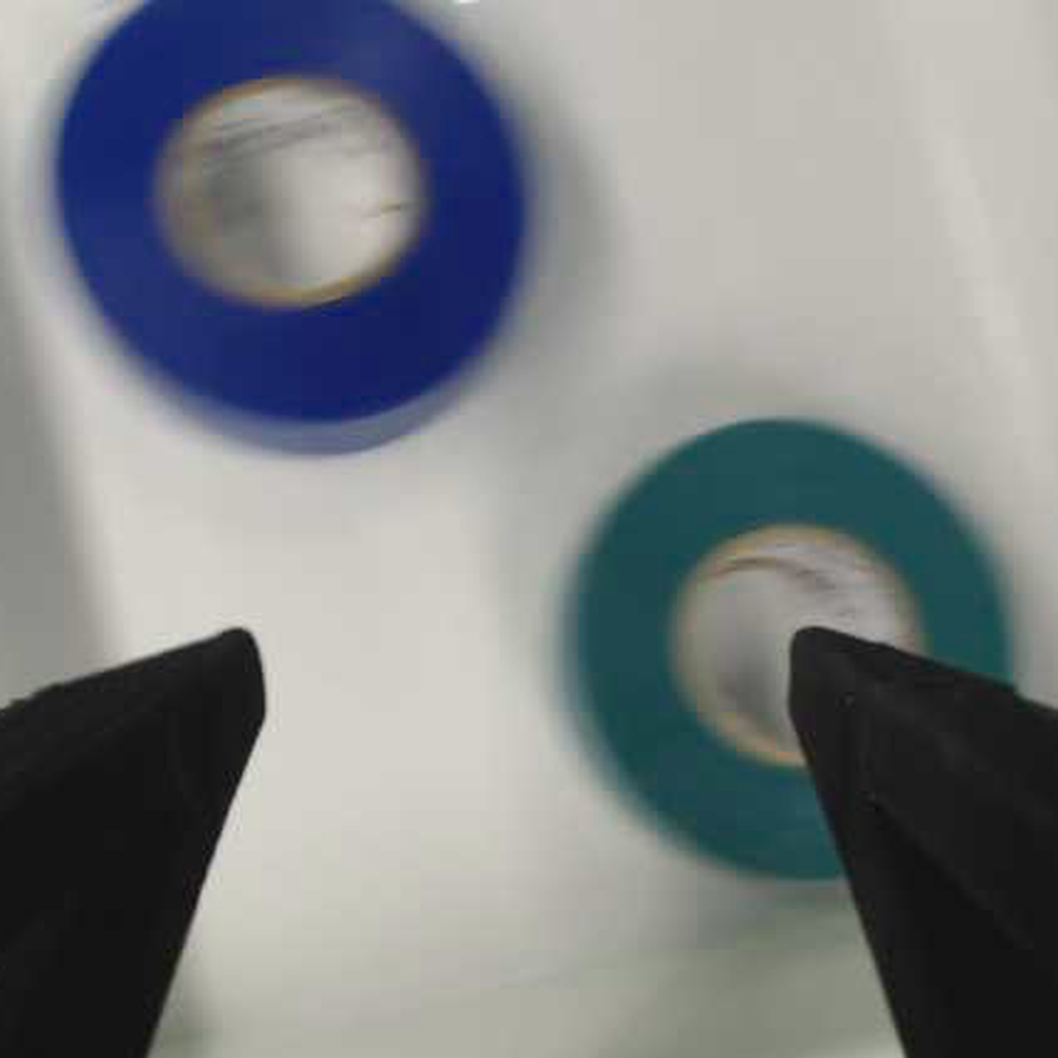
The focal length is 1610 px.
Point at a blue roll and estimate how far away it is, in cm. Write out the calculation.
Position in the image: (354, 357)
Edge pixels: (60, 212), (522, 212)
Apparent size = 522 − 60 = 462 px
Physical size ≈ 6.9 cm
Distance from the camera = focal length × physical size / apparent size = 1610 × 6.9 / 462 = 24.0 cm
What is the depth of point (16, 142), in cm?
25.8
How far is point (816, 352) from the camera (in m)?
0.27
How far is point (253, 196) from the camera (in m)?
0.26
